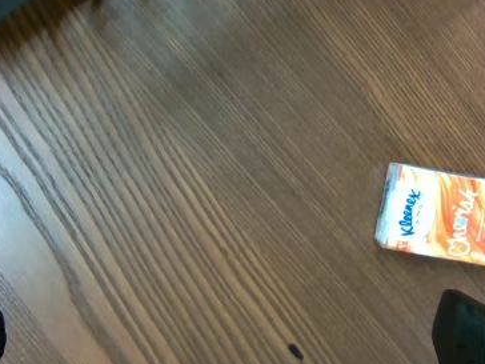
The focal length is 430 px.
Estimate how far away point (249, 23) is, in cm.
29.2
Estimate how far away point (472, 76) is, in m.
0.28
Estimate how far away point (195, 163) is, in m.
0.29
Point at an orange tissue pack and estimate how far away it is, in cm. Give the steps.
Location: (448, 212)
Opposite edges: (439, 257), (454, 175)
Size in pixels = √((454 − 439)² + (257 − 175)²) = 83 px
Real size ≈ 4.9 cm
Depth = focal length × real size / size in pixels = 430 × 4.9 / 83 = 25.4 cm
